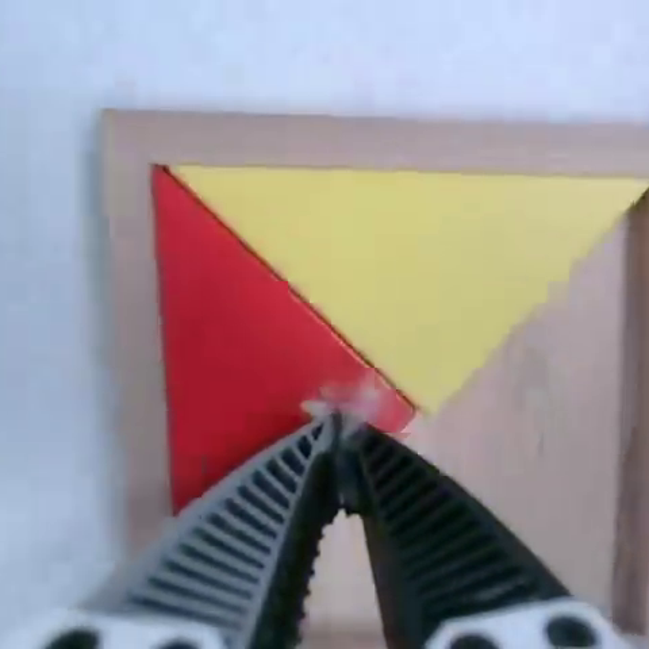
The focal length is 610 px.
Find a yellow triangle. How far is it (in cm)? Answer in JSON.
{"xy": [421, 264], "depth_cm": 12.1}
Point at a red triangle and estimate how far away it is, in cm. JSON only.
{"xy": [249, 352], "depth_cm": 11.9}
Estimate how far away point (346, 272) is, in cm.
11.9
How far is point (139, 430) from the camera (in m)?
0.120
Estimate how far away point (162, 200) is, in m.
0.114
